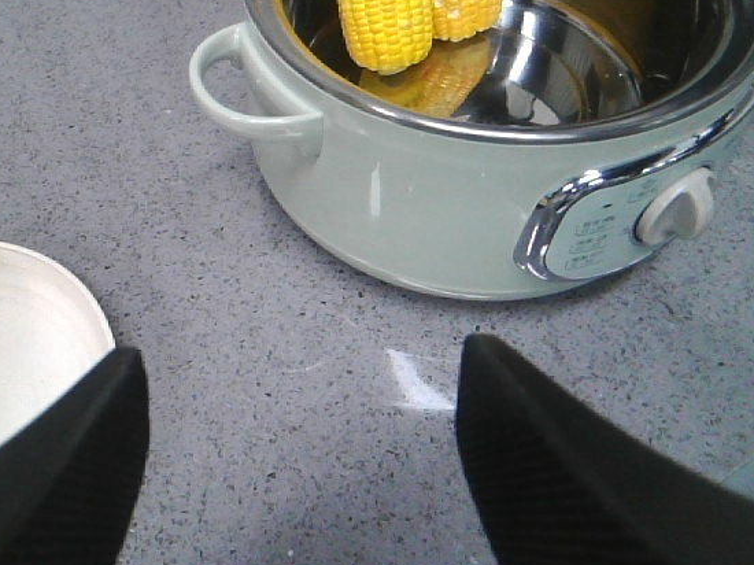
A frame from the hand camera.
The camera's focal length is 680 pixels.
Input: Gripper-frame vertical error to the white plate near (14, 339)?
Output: Down by 11.2 cm
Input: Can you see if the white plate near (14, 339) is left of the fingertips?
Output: Yes
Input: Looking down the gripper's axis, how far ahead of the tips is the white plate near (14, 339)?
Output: 20.0 cm
